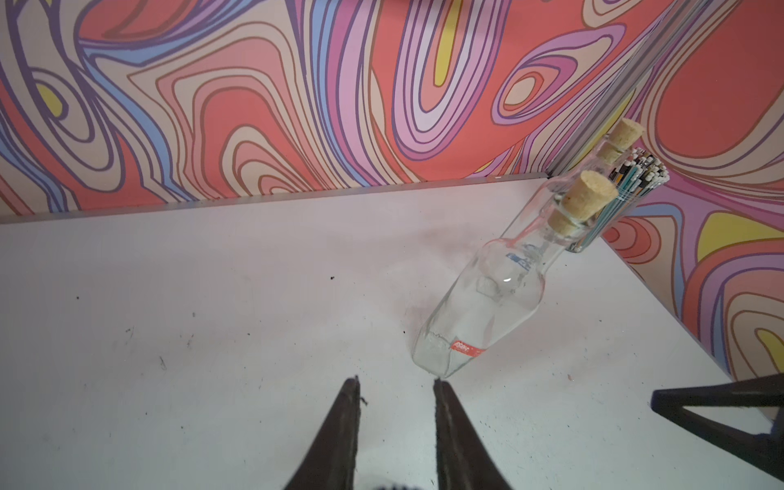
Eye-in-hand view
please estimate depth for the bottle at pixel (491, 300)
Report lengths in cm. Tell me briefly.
22.5 cm, roughly.
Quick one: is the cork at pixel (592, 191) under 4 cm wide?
Yes
